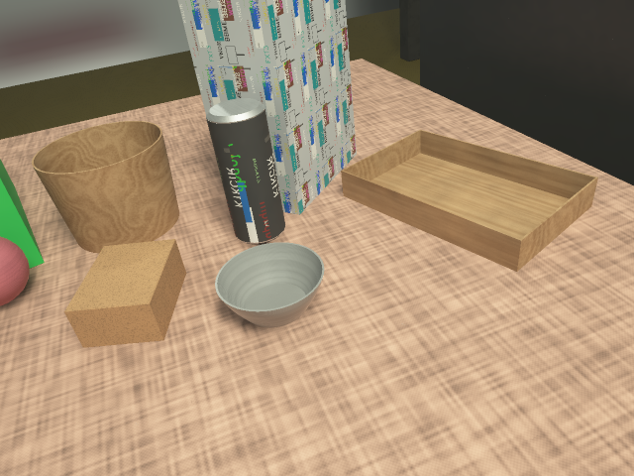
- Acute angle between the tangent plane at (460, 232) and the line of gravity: 0°
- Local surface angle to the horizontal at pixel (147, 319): 90°
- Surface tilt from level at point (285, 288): 2°
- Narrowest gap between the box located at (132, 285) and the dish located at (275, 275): 1.8 in
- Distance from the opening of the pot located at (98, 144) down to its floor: 3.7 in
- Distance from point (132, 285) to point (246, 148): 5.9 in
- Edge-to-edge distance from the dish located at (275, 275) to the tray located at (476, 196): 4.7 in
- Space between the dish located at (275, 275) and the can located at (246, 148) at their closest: 1.9 in
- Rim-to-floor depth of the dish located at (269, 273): 1.2 in
